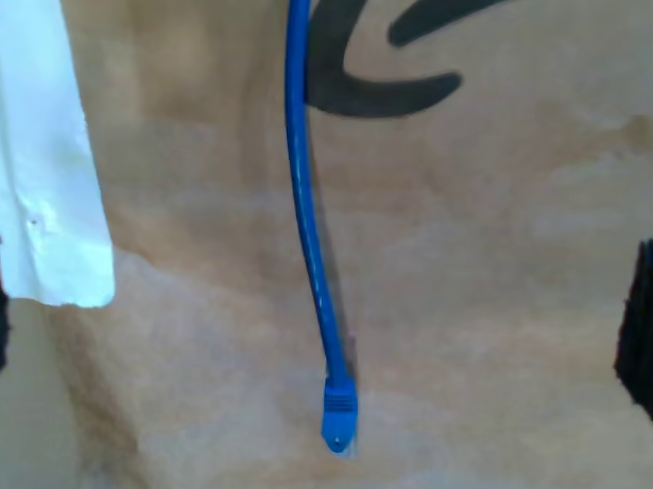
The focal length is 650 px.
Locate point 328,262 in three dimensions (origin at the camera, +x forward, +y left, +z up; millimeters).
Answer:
(247, -1, -7)

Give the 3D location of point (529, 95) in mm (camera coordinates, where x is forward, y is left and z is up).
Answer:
(214, -67, 49)

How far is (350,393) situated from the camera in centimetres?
27.1

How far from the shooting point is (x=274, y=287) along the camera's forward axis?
0.868ft

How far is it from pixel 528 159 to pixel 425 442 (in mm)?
133

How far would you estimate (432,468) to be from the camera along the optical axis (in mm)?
289

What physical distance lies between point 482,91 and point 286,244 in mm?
94

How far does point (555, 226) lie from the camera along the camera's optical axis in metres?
0.23

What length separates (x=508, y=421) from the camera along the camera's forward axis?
0.27 meters

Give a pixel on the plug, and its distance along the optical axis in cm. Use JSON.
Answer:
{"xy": [338, 415], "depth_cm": 27.6}

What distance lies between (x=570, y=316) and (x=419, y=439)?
85 mm

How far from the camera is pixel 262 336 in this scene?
27.5cm

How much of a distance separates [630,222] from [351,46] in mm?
116

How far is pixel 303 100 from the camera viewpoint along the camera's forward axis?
0.712ft

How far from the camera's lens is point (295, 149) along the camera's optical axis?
0.22 m
